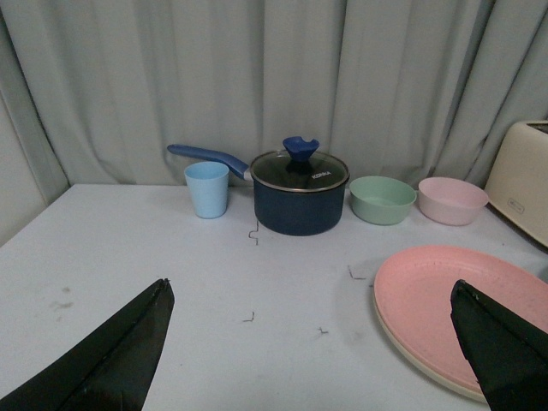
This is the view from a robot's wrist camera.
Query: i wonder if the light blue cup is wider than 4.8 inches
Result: No.
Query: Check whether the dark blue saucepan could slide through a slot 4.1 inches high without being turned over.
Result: No.
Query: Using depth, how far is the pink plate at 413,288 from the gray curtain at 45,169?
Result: 26.3 inches.
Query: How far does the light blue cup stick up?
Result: 3.3 inches.
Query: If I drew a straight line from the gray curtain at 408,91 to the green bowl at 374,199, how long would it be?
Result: 8.1 inches.
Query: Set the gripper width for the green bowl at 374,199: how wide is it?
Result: 4.4 inches.
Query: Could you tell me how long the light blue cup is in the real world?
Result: 4.1 inches.
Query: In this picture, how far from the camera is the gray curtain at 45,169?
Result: 25.2 inches.
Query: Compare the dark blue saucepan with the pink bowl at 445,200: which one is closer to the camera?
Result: The dark blue saucepan.
